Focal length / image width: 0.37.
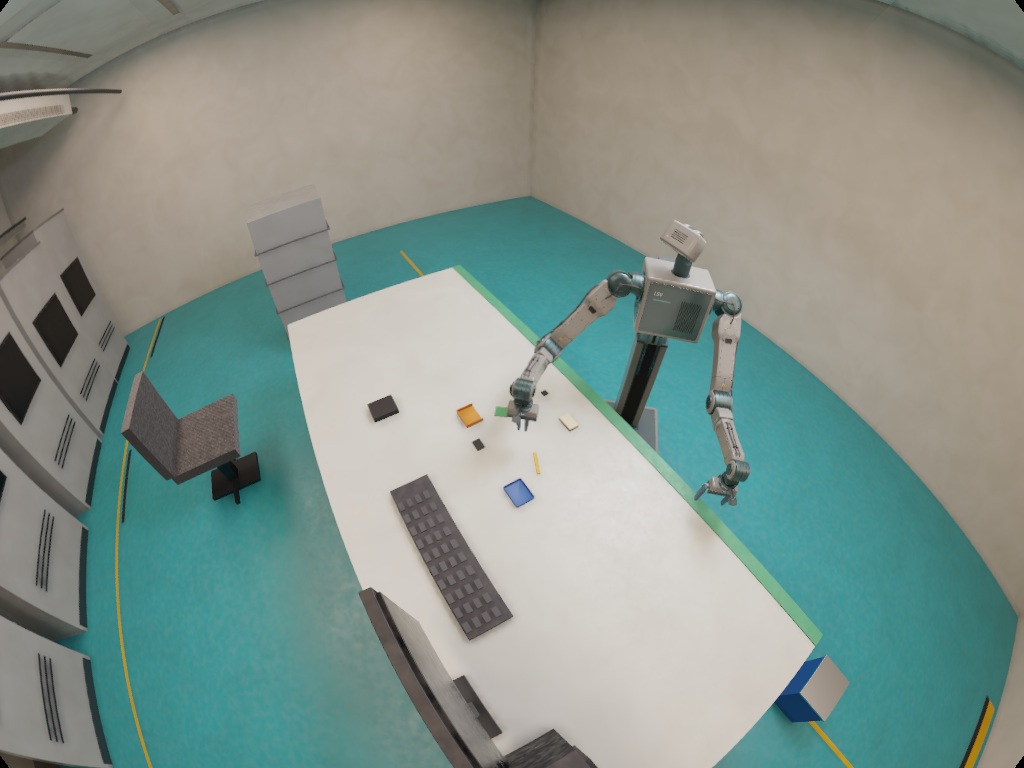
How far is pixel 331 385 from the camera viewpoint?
1.74 metres

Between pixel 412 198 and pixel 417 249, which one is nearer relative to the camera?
pixel 417 249

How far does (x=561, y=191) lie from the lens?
17.447ft

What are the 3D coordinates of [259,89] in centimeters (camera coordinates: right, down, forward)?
(-297.8, -347.3, 282.9)

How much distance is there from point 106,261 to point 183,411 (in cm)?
293.9

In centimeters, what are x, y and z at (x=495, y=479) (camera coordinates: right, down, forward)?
(-6.2, 36.1, 141.2)

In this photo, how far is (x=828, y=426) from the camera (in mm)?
2543

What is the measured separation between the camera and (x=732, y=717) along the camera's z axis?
2.420 ft

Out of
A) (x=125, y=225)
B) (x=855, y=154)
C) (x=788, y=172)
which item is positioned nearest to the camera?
(x=855, y=154)

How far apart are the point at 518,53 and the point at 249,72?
3717 mm

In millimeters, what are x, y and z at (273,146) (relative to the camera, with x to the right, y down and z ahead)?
(-2946, -2933, 3420)

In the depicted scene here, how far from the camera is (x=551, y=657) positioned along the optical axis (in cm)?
95.4

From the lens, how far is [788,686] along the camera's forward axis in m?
1.17

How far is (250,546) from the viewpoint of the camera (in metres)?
1.84

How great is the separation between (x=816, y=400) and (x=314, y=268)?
4.57 meters

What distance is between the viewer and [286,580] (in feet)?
5.67

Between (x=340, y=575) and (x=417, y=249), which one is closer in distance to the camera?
(x=340, y=575)

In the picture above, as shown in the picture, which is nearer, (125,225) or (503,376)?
(503,376)

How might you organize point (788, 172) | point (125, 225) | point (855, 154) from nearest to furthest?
point (855, 154), point (788, 172), point (125, 225)

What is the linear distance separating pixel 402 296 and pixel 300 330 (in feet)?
2.22

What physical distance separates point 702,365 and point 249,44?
6025 millimetres

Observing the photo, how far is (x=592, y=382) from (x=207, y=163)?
16.620 ft

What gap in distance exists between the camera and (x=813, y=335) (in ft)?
9.45
